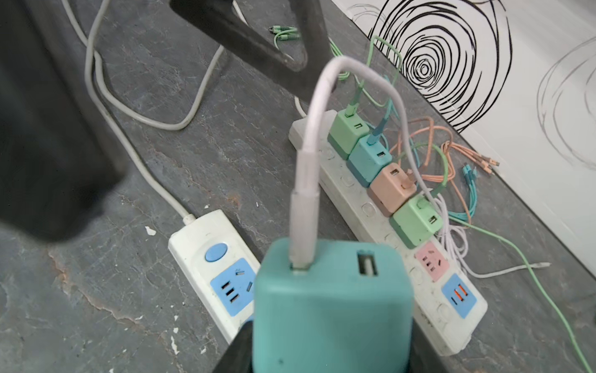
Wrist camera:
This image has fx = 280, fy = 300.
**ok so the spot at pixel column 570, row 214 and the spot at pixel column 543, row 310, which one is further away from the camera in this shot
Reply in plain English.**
The spot at pixel column 570, row 214 lies farther out.

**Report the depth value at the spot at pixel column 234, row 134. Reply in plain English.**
Around 37.0 centimetres.

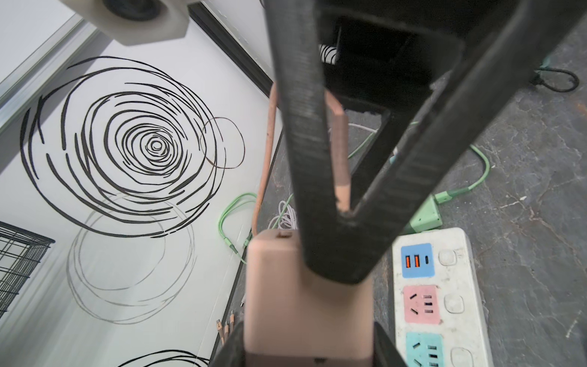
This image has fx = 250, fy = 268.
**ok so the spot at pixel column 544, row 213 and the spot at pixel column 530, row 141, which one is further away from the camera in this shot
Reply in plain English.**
The spot at pixel column 530, row 141 lies farther out.

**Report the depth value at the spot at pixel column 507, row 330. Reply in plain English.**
Around 21.3 centimetres.

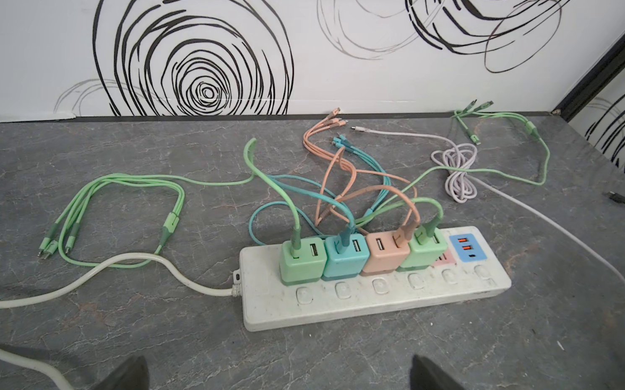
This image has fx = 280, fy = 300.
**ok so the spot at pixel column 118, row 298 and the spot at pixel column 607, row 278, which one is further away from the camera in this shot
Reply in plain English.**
The spot at pixel column 607, row 278 lies farther out.

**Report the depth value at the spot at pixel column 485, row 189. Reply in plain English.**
Around 48.0 centimetres.

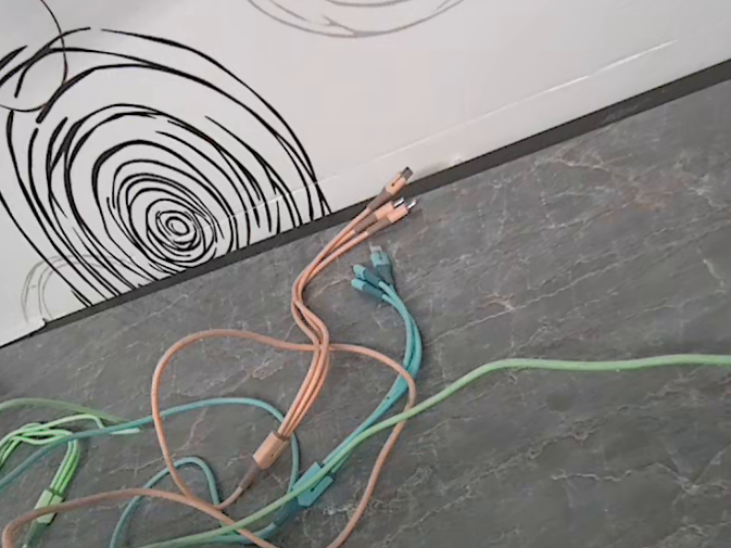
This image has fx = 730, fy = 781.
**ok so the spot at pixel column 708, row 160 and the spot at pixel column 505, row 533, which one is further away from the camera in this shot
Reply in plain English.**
The spot at pixel column 708, row 160 lies farther out.

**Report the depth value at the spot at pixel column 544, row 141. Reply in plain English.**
Around 50.8 centimetres.

